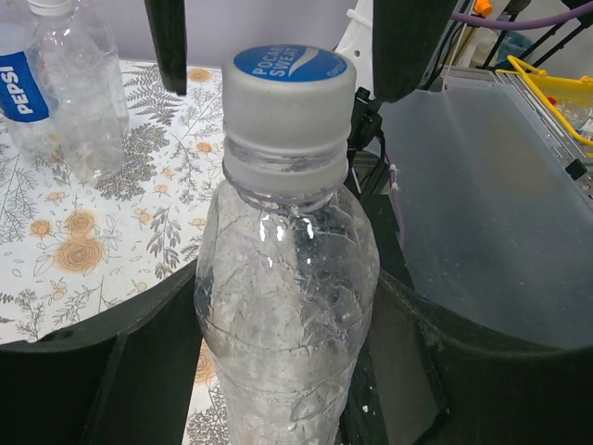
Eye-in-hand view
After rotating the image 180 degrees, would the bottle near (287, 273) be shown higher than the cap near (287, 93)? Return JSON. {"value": "yes"}
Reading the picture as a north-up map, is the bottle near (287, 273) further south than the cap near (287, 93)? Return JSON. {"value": "yes"}
